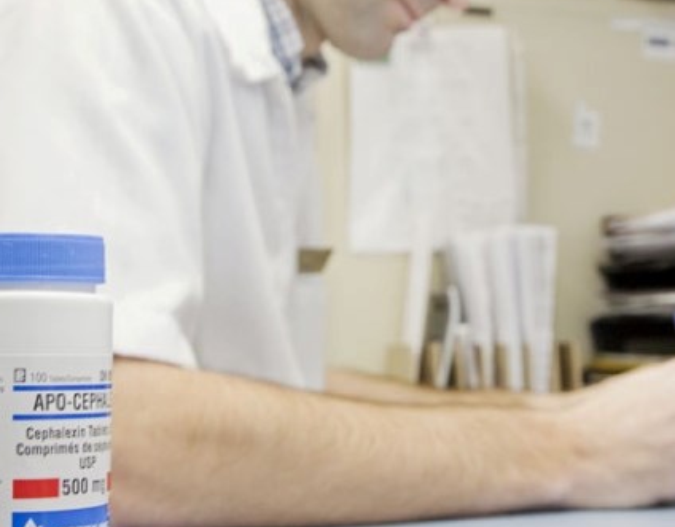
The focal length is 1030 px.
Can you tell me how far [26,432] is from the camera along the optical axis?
31 cm

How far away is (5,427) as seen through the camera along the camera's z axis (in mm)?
309

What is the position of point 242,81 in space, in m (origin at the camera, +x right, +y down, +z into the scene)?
(-0.08, -0.16, 0.88)

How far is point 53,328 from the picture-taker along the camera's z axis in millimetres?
314

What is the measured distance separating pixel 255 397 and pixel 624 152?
1031 millimetres

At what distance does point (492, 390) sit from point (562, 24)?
622 millimetres

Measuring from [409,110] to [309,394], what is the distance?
86 centimetres

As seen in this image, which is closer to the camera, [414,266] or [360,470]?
[360,470]

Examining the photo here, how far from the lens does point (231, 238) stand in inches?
34.3

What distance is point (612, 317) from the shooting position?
4.75 feet

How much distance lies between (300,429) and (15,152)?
0.80ft

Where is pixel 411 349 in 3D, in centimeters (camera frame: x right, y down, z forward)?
(10, 12, 141)

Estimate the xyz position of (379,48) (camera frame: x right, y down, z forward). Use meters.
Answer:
(0.04, -0.23, 1.08)

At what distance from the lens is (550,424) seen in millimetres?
728

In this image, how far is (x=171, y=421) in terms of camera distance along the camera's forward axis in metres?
0.61

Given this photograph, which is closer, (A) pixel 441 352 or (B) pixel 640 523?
(B) pixel 640 523

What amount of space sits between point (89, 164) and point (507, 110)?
0.95m

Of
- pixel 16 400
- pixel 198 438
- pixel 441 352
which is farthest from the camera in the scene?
pixel 441 352

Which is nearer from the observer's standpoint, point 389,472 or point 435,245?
point 389,472

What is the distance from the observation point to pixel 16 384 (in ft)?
1.02

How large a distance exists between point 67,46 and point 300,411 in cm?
29

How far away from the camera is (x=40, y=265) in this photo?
12.5 inches

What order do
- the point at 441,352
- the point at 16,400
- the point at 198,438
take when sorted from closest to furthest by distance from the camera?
the point at 16,400, the point at 198,438, the point at 441,352
